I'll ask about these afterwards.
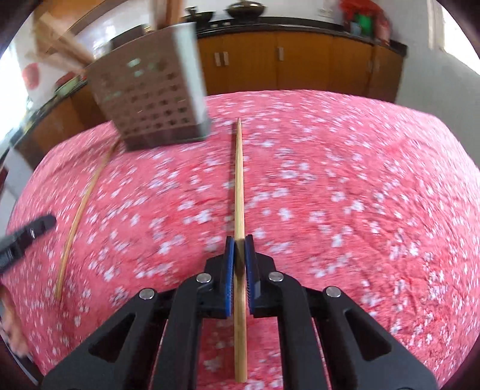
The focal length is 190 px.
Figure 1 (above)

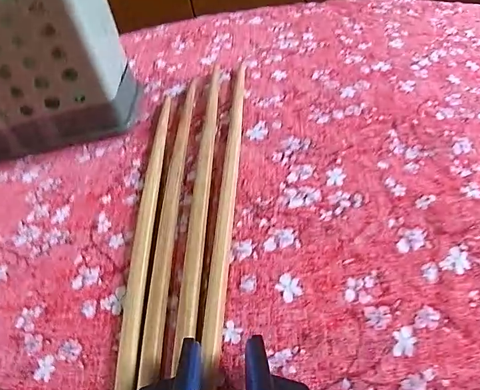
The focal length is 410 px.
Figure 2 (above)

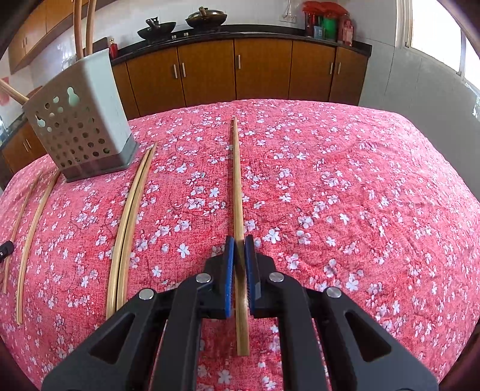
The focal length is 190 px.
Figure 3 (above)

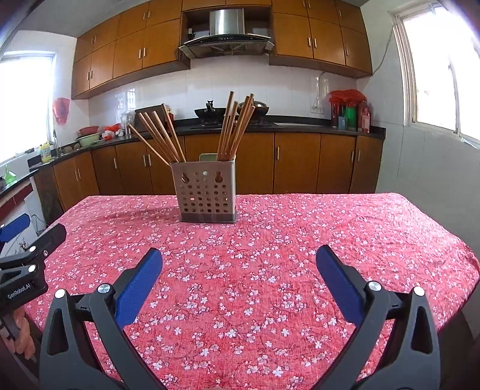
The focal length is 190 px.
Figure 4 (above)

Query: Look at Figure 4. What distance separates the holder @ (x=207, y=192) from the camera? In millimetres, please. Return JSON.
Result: {"answer_mm": 383}
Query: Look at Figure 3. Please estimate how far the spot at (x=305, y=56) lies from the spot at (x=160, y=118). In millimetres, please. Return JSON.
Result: {"answer_mm": 1311}
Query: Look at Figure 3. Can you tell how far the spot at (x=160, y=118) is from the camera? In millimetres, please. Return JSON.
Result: {"answer_mm": 269}
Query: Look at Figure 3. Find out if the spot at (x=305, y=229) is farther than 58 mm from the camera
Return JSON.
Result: {"answer": true}
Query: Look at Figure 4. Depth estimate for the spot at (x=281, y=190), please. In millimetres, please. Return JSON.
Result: {"answer_mm": 1643}
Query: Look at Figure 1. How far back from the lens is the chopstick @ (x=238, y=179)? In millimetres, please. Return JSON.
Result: {"answer_mm": 161}
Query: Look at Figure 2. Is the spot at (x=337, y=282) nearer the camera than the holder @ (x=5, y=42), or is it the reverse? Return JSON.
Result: {"answer": "spot at (x=337, y=282)"}
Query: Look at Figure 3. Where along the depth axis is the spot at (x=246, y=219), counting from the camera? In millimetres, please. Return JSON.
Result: {"answer_mm": 142}
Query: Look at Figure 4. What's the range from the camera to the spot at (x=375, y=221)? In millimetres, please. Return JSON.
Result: {"answer_mm": 383}
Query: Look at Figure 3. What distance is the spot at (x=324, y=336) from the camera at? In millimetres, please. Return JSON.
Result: {"answer_mm": 52}
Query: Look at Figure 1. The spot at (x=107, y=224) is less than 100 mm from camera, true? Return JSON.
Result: {"answer": false}
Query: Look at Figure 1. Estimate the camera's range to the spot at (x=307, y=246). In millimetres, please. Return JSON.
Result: {"answer_mm": 122}
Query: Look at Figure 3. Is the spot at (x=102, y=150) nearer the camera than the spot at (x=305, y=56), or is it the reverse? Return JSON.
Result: {"answer": "spot at (x=102, y=150)"}
